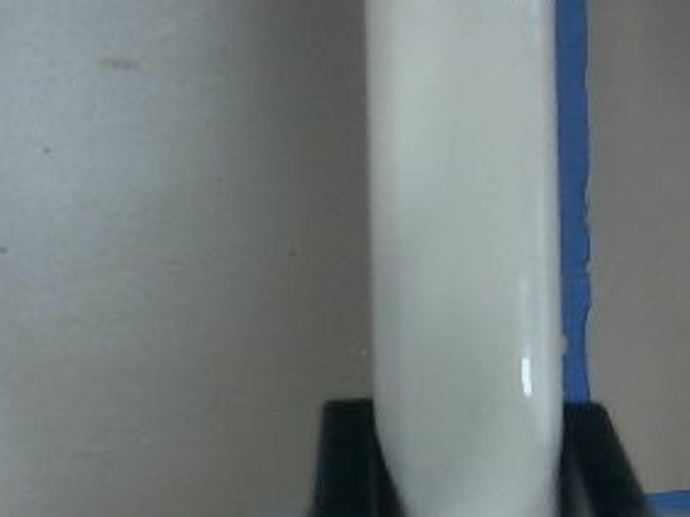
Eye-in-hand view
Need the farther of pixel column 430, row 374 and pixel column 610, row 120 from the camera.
pixel column 610, row 120
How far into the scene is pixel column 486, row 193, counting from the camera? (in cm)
approximately 13.5 centimeters
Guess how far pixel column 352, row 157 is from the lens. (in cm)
approximately 33.9 centimeters
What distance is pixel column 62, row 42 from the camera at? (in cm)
approximately 32.7 centimeters
